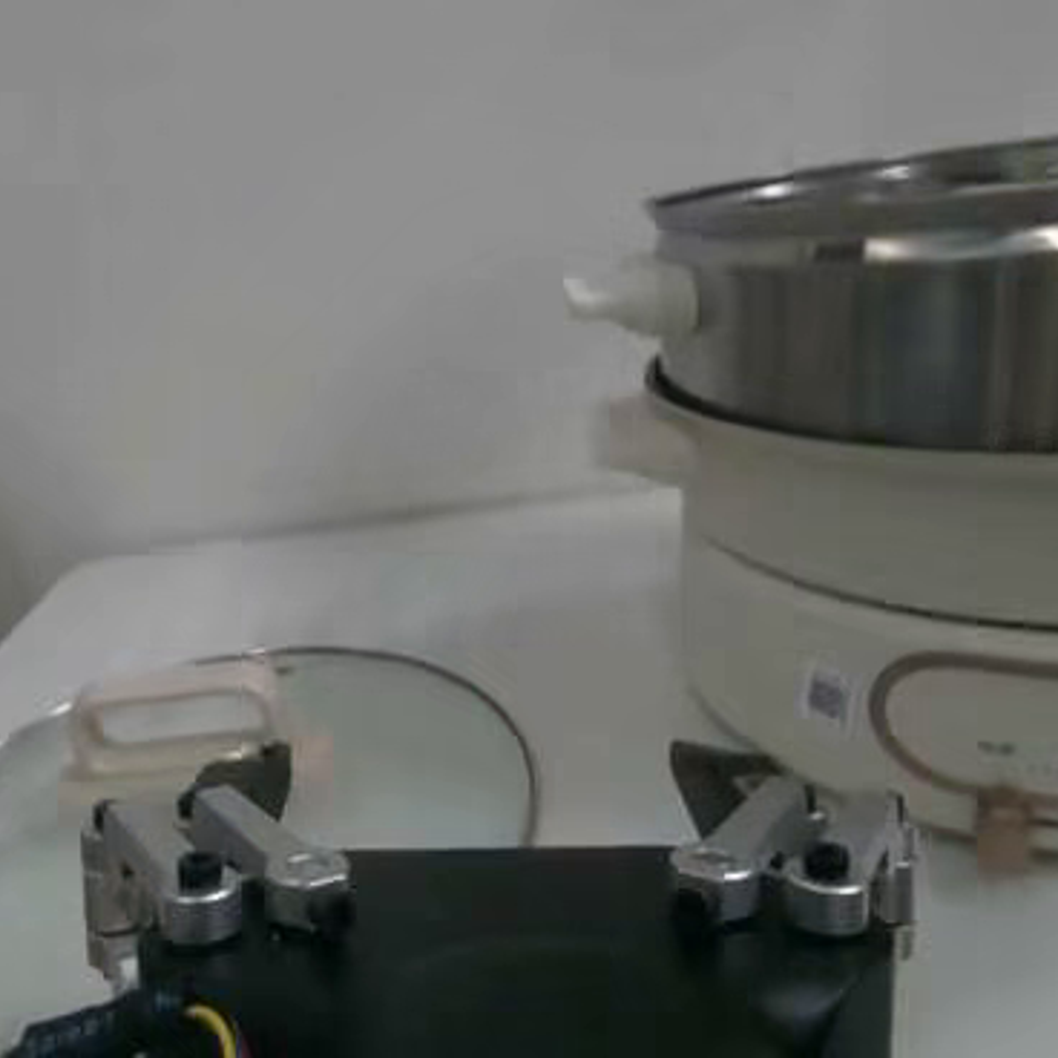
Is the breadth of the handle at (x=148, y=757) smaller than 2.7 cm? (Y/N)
N
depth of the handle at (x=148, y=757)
Its depth is about 0.388 m.
